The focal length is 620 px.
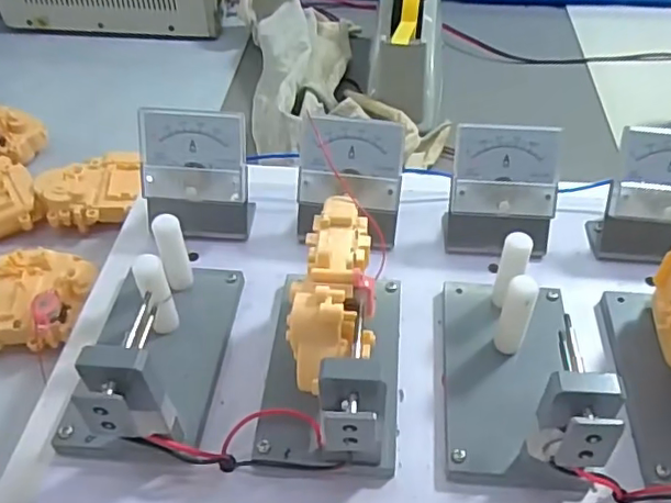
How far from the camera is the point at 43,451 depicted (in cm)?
30.9

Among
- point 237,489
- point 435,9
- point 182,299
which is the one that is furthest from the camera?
point 435,9

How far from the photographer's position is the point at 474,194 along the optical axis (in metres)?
0.386

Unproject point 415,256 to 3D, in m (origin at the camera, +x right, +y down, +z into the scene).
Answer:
(0.052, 0.003, 0.399)

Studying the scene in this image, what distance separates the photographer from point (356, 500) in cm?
28.9

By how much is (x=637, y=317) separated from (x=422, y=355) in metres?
0.127

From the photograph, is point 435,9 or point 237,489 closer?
point 237,489

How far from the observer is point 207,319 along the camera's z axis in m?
0.360

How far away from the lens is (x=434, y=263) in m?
0.395

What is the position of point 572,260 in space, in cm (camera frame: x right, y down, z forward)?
(15.4, 0.6, 39.4)

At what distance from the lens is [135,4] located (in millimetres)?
740

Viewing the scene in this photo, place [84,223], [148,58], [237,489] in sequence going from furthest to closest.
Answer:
[148,58] → [84,223] → [237,489]

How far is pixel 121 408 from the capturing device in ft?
0.813

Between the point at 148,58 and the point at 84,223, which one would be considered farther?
the point at 148,58

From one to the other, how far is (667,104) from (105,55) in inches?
25.49

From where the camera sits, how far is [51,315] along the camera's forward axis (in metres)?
0.414

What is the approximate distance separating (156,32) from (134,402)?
60.8 cm

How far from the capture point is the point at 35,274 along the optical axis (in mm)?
446

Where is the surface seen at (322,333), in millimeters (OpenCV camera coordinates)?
(-6, 36, 268)

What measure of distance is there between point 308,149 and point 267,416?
165 mm

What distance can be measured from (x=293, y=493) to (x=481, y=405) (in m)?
0.103

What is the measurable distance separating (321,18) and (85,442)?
0.587 meters
